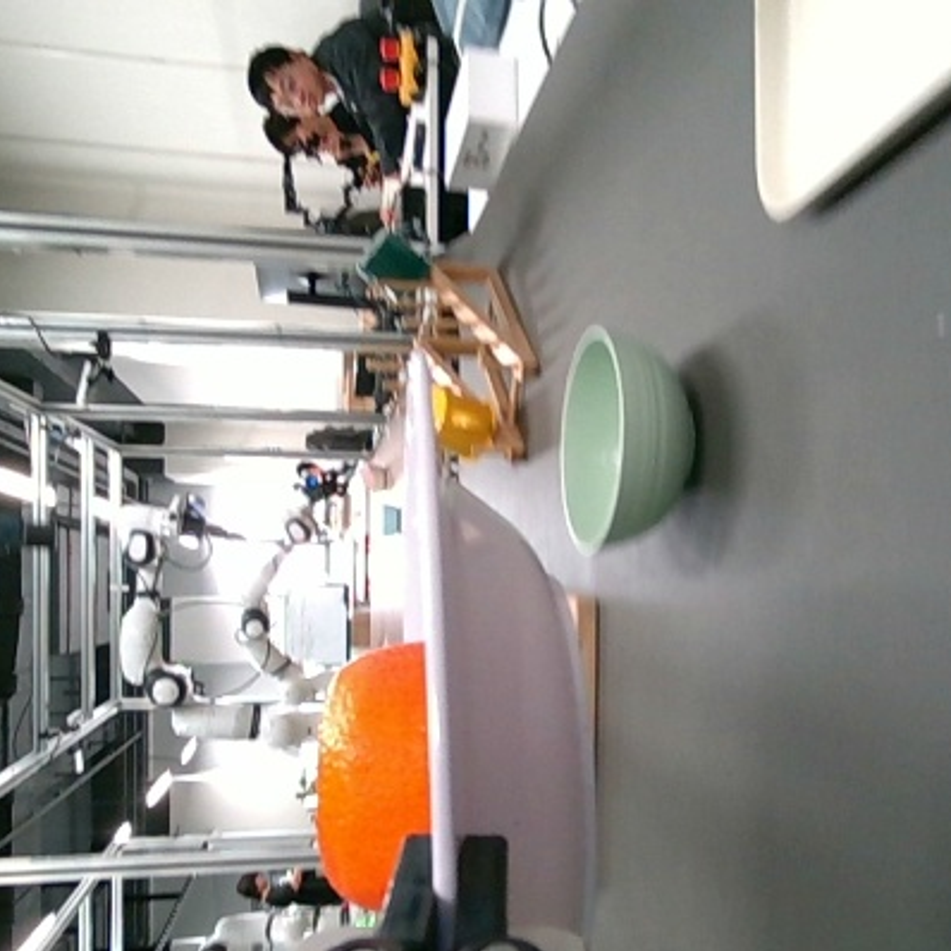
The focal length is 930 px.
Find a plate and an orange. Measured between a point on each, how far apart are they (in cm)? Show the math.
Plate: pixel (517, 691), depth ≈ 16.9 cm
Orange: pixel (373, 777), depth ≈ 19.6 cm
Offset in the image plane ≈ 3.7 cm
Depth offset = 19.6 − 16.9 = 2.7 cm
Total distance = √(offset in the image plane² + depth offset²) = √(3.7² + 2.7²) = 4.6 cm
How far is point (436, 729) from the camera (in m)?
0.15
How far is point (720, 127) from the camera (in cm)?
50.7
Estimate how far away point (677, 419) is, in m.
0.51
